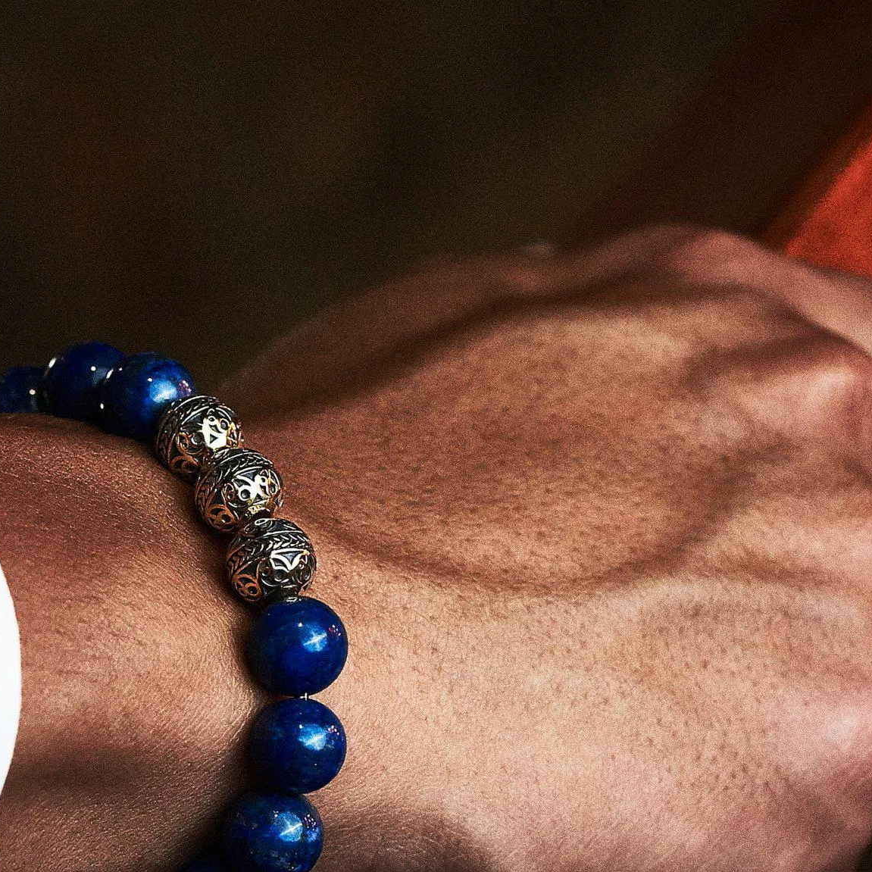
**Can you estimate how wide the polished round gemstone bead located at (x=297, y=646) actually is? Answer in m.**
0.012 m

**What width must the gripper clear to close on the filigree silver bead located at (x=270, y=560)?
A: 0.011 m
B: 0.023 m**
A

**Depth reading at the polished round gemstone bead located at (x=297, y=646)?
A: 0.310 m
B: 0.501 m**
A

